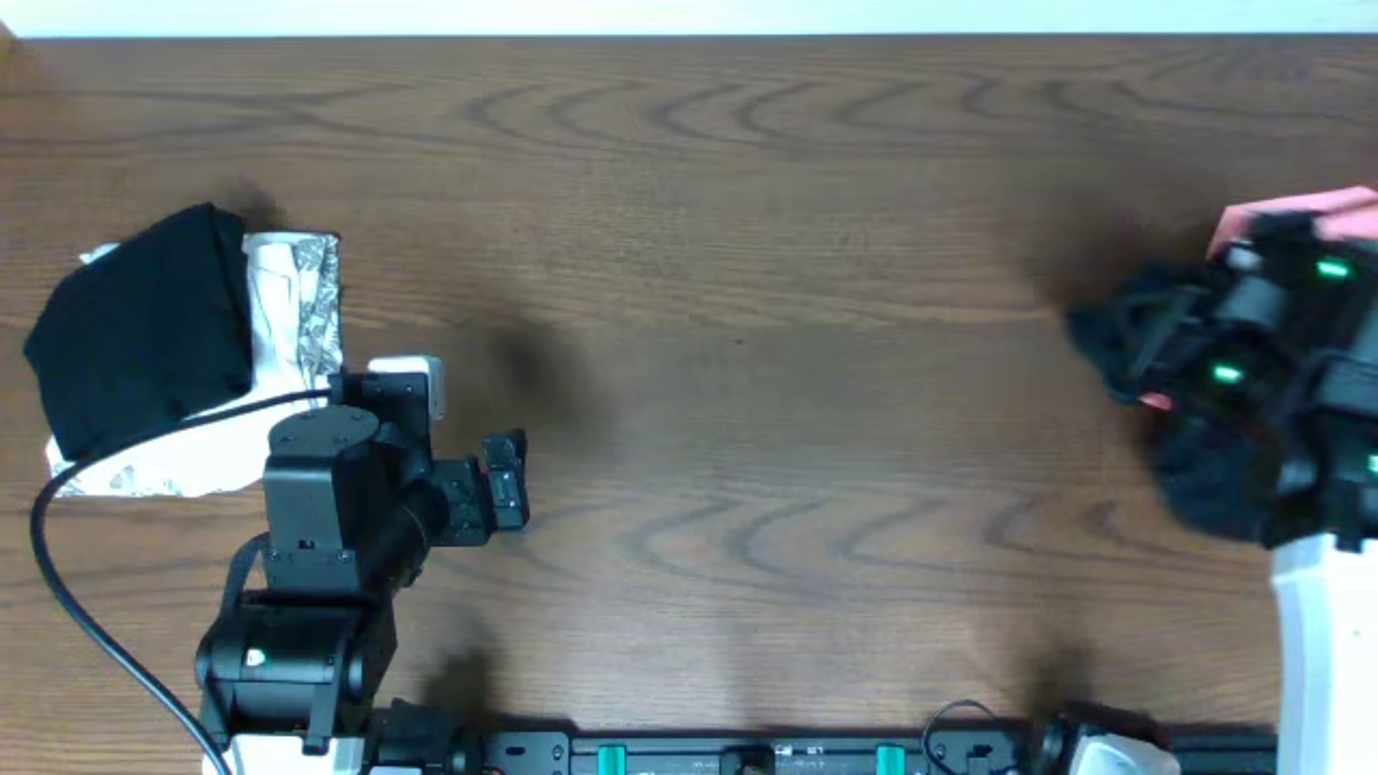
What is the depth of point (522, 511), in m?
0.66
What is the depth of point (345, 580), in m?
0.52
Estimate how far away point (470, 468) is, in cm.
62.8
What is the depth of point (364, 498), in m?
0.53
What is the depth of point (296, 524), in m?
0.51
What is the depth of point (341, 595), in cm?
52.8
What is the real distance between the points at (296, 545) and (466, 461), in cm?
13.5
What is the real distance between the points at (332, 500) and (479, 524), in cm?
15.2
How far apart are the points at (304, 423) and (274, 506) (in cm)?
5.4
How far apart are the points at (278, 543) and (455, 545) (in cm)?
15.3
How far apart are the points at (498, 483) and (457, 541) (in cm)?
4.7
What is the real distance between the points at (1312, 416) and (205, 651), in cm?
56.1
